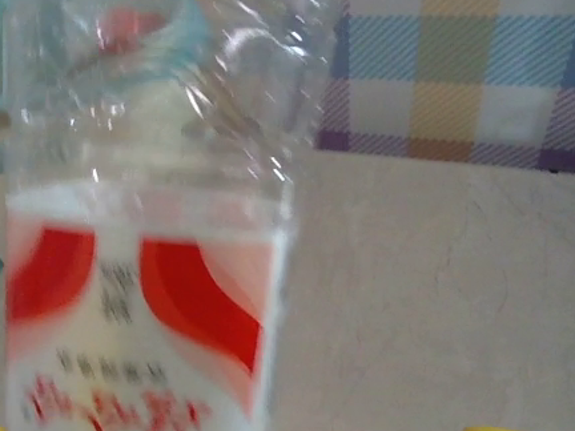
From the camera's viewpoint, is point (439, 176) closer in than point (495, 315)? No
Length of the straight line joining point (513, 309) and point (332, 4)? About 44.0 centimetres
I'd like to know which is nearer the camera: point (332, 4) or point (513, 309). Point (513, 309)
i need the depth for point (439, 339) About 51.5 centimetres
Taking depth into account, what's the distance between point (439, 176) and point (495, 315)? About 23.0 centimetres
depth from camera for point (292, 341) About 52.6 centimetres
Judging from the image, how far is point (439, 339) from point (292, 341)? About 14.3 centimetres
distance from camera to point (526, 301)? About 54.5 centimetres
